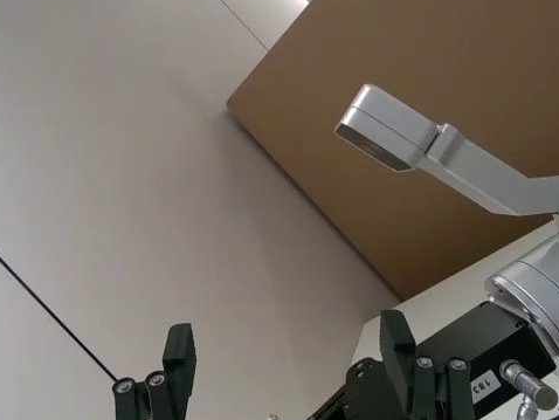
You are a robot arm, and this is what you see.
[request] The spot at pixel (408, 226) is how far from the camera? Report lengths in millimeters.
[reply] It's roughly 920mm from the lens.
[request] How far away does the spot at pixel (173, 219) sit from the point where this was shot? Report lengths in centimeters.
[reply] Depth: 71.7cm.
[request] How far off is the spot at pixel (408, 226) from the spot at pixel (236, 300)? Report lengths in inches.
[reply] My estimate is 15.4in.
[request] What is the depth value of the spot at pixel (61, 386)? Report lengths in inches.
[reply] Maybe 19.5in.
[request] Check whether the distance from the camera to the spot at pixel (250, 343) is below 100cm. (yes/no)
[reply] Yes.
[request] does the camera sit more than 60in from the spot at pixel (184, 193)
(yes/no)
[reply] No.
